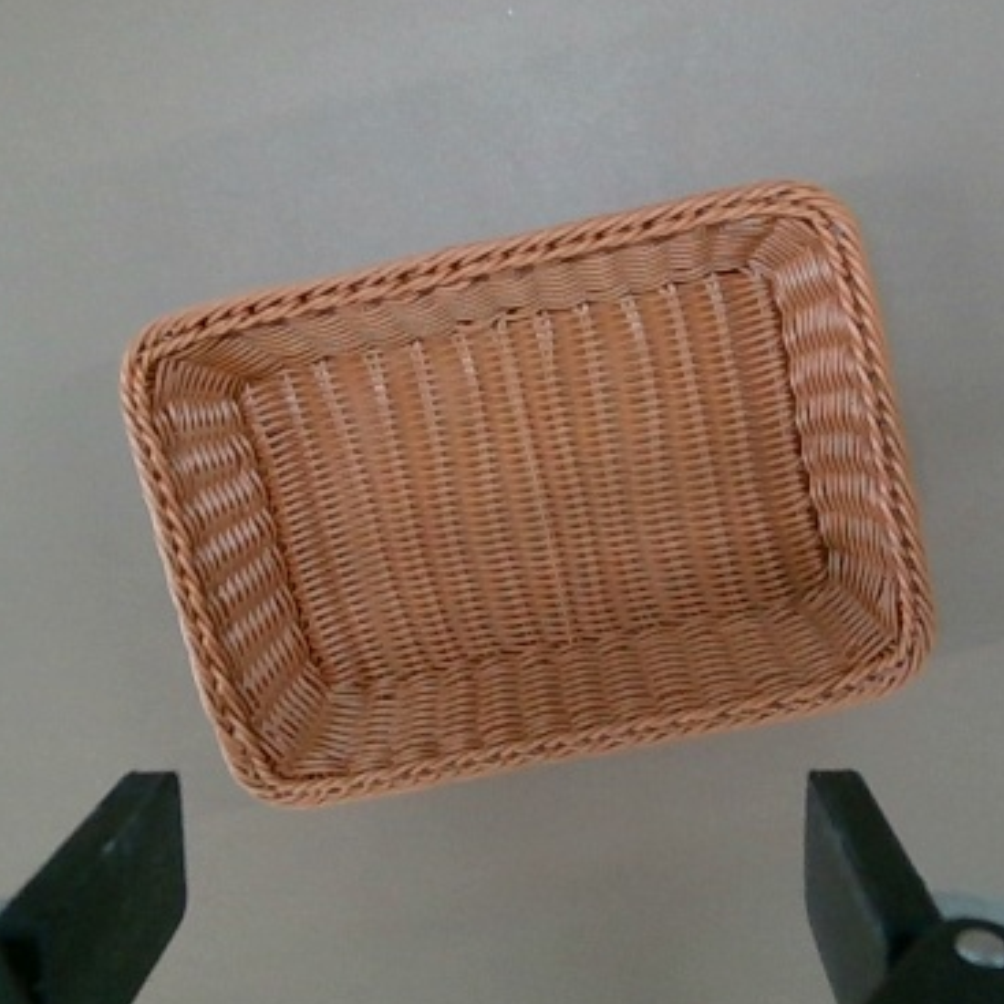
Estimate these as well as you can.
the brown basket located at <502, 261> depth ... 0.472 m
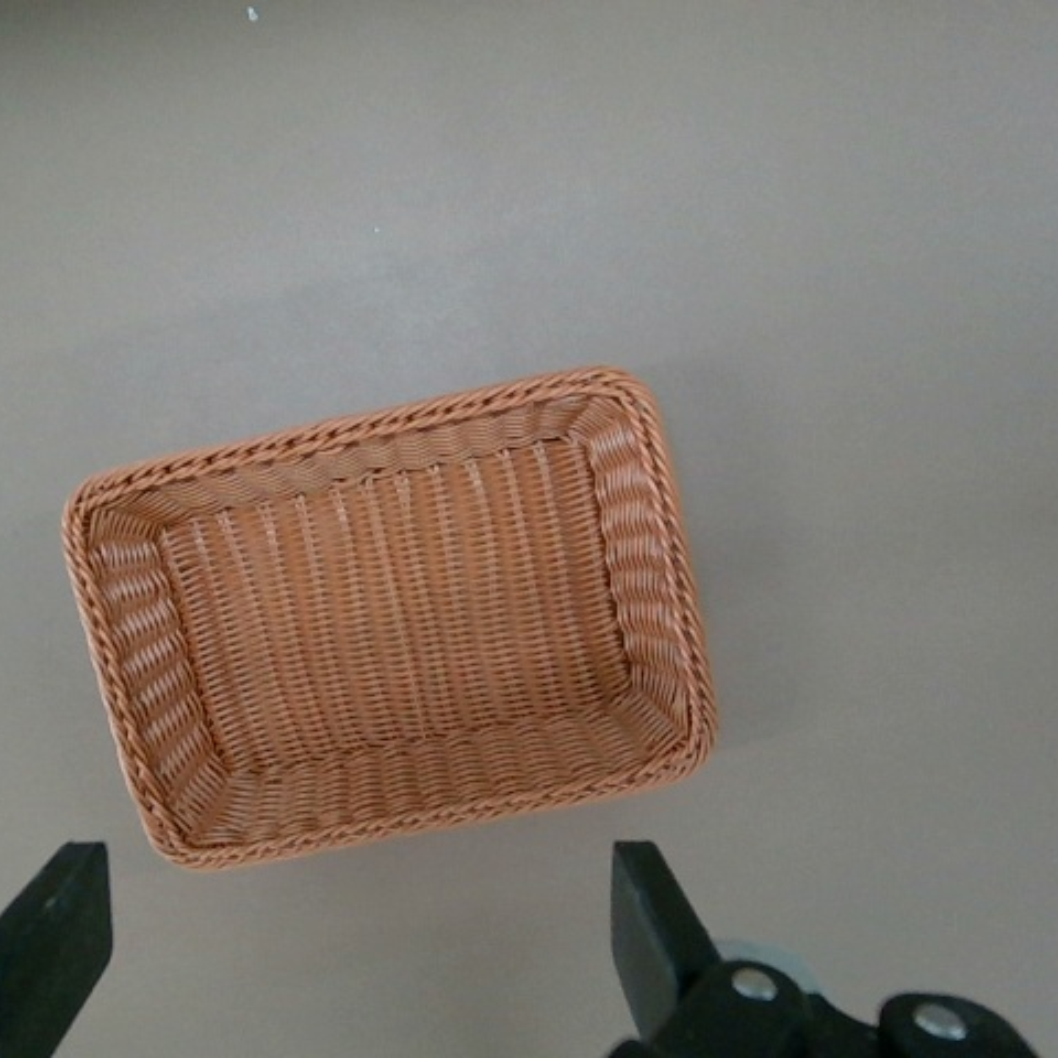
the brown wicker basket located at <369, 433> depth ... 0.472 m
